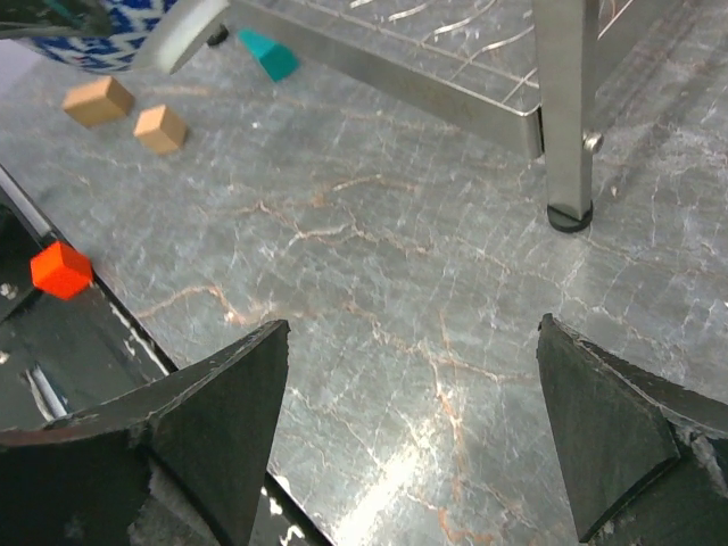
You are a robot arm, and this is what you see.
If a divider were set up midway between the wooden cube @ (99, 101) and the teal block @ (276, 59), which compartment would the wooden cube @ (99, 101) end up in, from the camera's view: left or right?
Left
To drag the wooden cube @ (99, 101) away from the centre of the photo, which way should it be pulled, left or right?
Left
